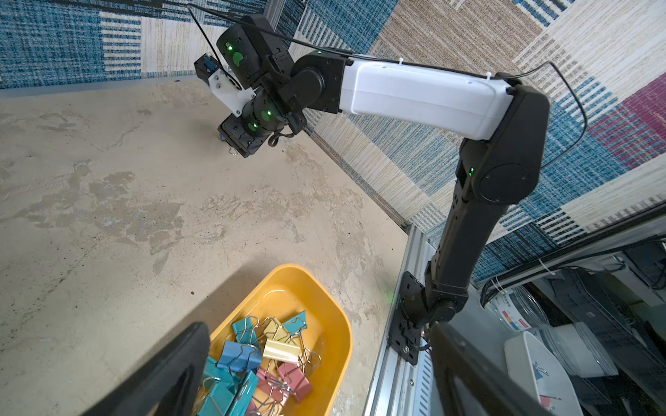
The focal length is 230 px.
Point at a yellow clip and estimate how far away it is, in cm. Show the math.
Location: (281, 351)
Edge pixels: (264, 348), (299, 355)
Size in pixels = sqrt((299 - 264)**2 + (355 - 348)**2) = 36 px
Real size ~ 4.9 cm
Distance = focal length * real size / size in pixels = 230 * 4.9 / 36 = 31.3 cm
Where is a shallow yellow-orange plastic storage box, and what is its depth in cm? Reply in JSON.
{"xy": [290, 292], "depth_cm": 40.6}
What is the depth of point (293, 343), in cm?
36.2
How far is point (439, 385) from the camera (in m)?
0.088
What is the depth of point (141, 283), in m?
0.307
